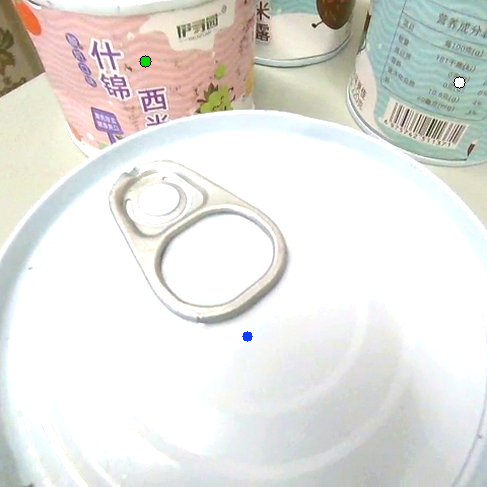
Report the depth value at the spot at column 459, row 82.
12.8 cm.
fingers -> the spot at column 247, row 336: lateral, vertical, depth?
Left by 0.6 cm, then up by 1.3 cm, then forward by 0.5 cm.
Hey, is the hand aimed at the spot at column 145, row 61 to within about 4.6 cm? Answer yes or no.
No.
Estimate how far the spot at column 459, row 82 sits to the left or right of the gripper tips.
Right by 6.2 cm.
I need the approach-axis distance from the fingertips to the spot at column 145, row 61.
4.9 cm.
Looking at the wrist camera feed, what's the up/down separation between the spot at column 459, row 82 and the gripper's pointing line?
Up by 6.5 cm.
